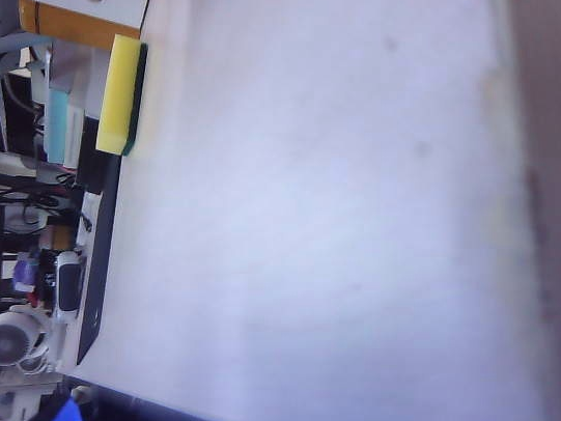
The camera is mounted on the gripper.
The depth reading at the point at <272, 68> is 5.0 in.
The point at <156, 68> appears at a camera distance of 15.4 in.
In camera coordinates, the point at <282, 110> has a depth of 4.5 in.
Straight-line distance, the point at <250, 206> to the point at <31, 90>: 41.2 in.
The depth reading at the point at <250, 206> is 5.0 in.
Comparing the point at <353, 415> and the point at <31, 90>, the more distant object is the point at <31, 90>.
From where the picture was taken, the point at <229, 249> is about 5.4 in away.
